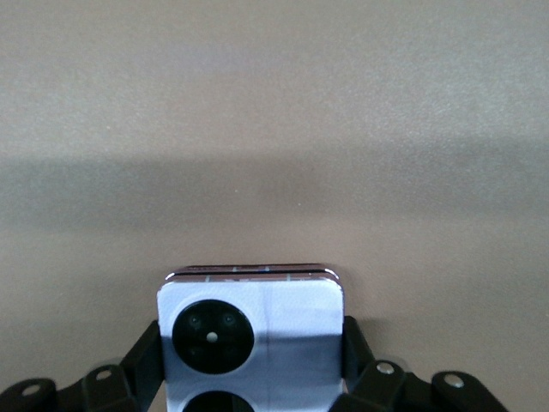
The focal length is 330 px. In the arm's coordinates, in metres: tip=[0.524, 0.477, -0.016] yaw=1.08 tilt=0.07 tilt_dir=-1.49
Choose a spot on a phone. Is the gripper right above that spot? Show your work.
Phone: pixel (252, 334)
Going straight down, the gripper lands at: (254, 328)
Gap right in the picture ~ 0.003 m
Gap up in the picture ~ 0.018 m
Picture right, in the arm's axes = (cos(yaw), sin(yaw)) = (cos(1.08), sin(1.08)) = (0.471, 0.882)
Picture up, in the arm's axes = (-sin(yaw), cos(yaw)) = (-0.882, 0.471)
Move = gap right * picture right + gap up * picture up = 0.003 * (0.471, 0.882) + 0.018 * (-0.882, 0.471) = (-0.014, 0.011) m
Goal = tip + move = (0.524, 0.477) + (-0.014, 0.011) = (0.510, 0.488) m
Distance to move = sqrt((-0.014)**2 + 0.011**2) = 0.018 m
Lined up (within 0.02 m)? 0.018 < 0.02, so yes
